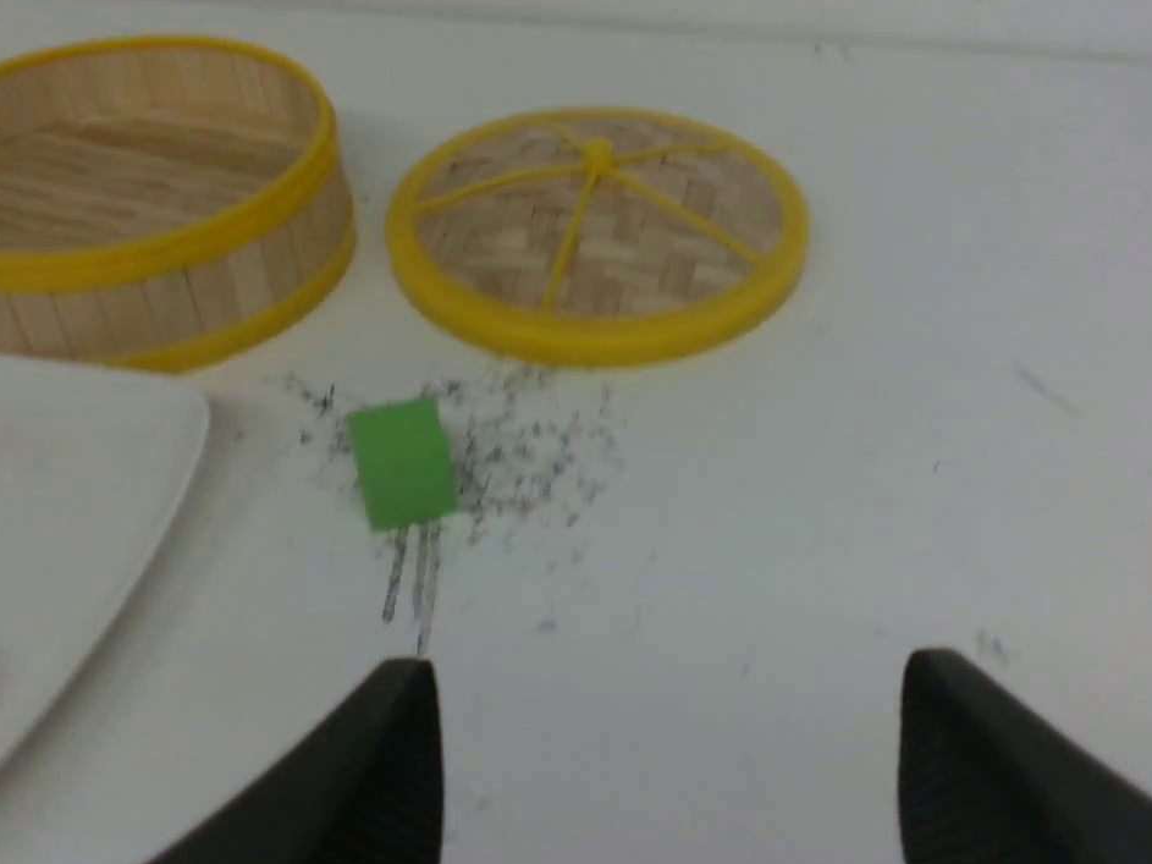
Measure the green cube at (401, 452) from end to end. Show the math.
Real span ≈ 4.8 cm
Edge pixels: (390, 405), (417, 522)
Span in pixels = √((417 − 390)² + (522 − 405)²) = 120 px
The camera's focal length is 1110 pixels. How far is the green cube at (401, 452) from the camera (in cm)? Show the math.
Distance from the camera = focal length × real span ÷ span in pixels = 1110 × 4.8 ÷ 120 = 44.4 cm
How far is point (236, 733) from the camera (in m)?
0.373
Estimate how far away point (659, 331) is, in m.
0.510
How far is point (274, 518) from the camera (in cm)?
44.5
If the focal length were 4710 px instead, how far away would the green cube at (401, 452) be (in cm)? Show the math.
Distance from the camera = focal length × real span ÷ span in pixels = 4710 × 4.8 ÷ 120 = 188.4 cm
